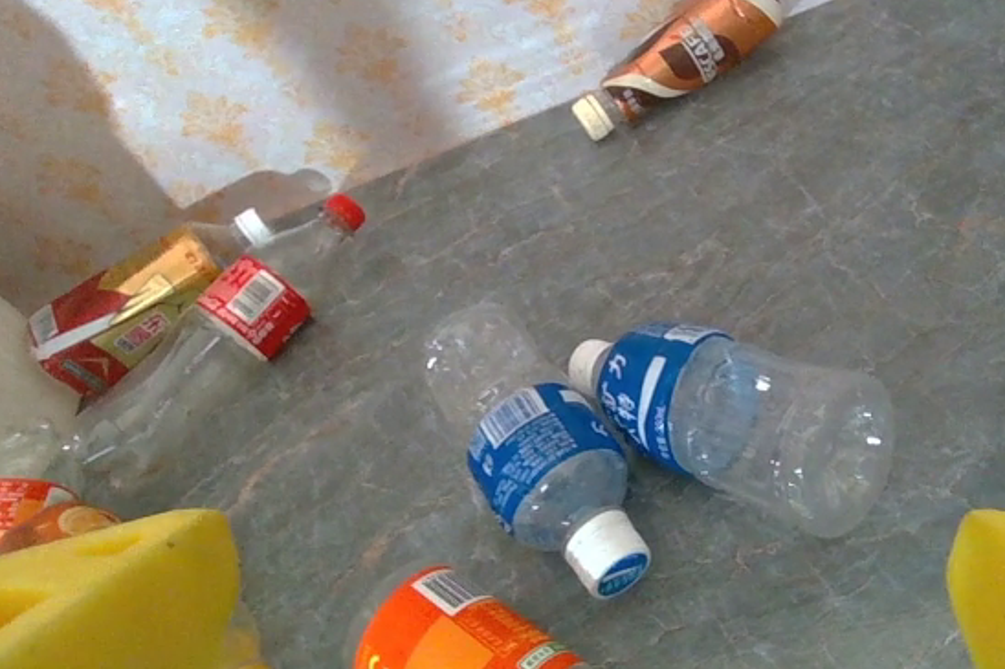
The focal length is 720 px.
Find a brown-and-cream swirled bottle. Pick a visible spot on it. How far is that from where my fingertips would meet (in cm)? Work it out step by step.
Where the fingertips would meet: pixel (593, 543), depth ≈ 9.3 cm
Brown-and-cream swirled bottle: pixel (694, 43), depth ≈ 50.7 cm
Forward = object depth − fingertip depth = 50.7 − 9.3 = 41.4 cm
Right of the fingertips ≈ 7.3 cm
Down from the fingertips ≈ -19.9 cm
Straight-line distance = √(forward² + right² + down²) = √(41.4² + 7.3² + (-19.9)²) = 46.5 cm
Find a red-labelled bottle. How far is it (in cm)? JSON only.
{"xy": [254, 308], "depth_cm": 47.4}
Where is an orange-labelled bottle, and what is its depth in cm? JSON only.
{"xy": [464, 647], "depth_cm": 26.7}
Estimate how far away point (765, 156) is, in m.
0.47
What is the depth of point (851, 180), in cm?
43.4
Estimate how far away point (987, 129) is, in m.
0.42
